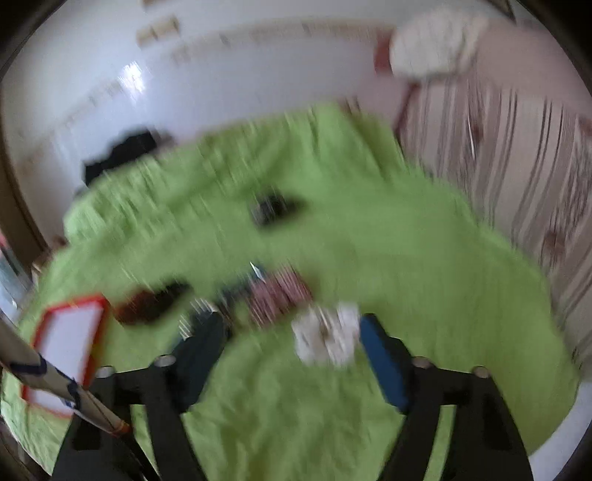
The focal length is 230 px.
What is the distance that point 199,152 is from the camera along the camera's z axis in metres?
0.521

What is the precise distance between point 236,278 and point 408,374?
331mm

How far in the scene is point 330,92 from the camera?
71.4 cm

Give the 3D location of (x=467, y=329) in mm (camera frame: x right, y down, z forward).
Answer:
(228, 96, 219)

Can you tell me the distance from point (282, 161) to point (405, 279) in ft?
1.348

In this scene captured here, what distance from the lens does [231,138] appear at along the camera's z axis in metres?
0.538

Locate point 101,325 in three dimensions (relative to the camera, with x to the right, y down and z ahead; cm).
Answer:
(-36.4, 13.4, 30.6)

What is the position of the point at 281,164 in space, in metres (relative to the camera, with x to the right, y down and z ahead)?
(-0.028, -0.229, 0.543)

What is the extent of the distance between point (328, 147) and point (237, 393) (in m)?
0.517

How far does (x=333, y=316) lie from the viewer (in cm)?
24.3

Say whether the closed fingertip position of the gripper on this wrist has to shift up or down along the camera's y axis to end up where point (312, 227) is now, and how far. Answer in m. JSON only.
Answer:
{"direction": "up", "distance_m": 0.091}

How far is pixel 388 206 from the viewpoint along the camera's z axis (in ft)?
1.390

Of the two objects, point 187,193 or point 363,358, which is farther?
point 187,193

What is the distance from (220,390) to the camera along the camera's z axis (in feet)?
0.740

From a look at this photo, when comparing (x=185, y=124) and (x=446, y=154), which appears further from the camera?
(x=185, y=124)

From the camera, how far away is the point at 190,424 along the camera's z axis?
188 mm

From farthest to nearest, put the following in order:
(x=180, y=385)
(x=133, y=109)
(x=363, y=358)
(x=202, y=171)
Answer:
(x=133, y=109) → (x=202, y=171) → (x=363, y=358) → (x=180, y=385)

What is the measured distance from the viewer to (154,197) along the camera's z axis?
0.526 m

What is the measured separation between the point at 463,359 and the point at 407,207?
313 mm

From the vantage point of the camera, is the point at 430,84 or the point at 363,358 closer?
the point at 363,358

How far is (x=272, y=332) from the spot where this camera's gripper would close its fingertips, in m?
0.169

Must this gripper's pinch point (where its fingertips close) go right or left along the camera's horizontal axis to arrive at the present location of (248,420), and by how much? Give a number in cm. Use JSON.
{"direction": "left", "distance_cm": 4.8}

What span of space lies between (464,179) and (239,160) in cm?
54.2

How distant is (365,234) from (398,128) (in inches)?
16.27

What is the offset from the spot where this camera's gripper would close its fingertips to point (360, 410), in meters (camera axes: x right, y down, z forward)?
(0.069, 0.123, 0.057)

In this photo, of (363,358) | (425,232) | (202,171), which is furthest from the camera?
(202,171)

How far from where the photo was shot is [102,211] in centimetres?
53.1
